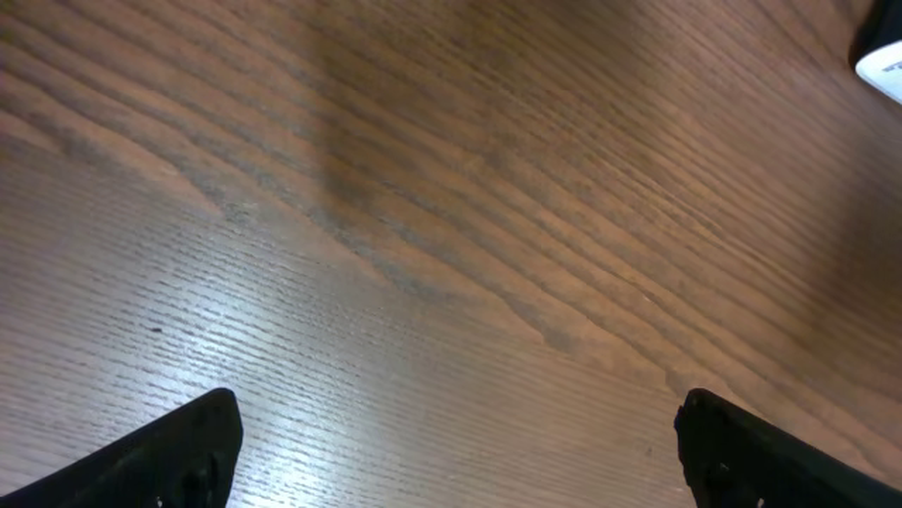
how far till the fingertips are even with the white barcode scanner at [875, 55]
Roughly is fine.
About 18cm

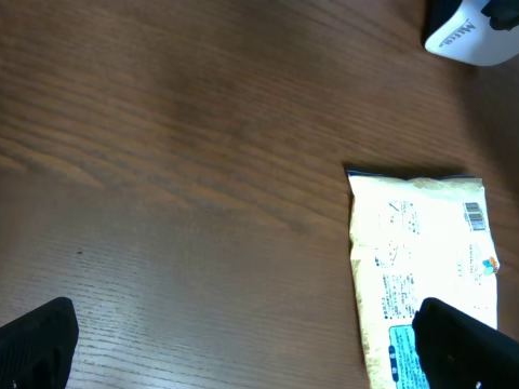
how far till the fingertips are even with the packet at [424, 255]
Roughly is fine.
About 18cm

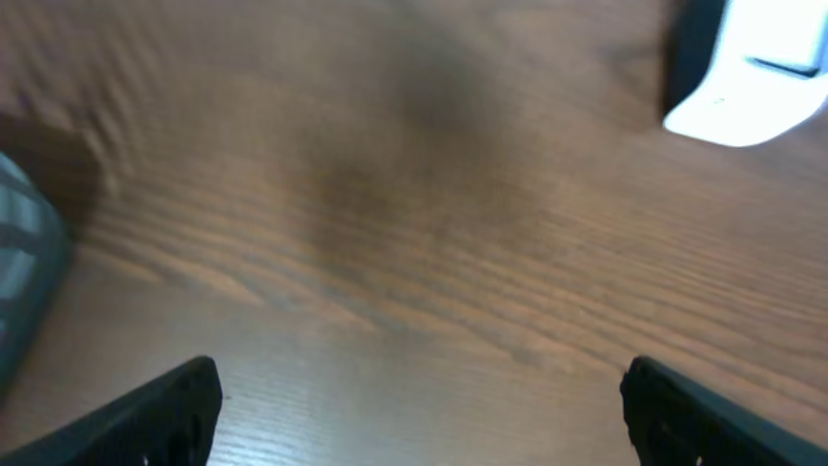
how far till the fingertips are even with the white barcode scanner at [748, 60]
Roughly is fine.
About 24cm

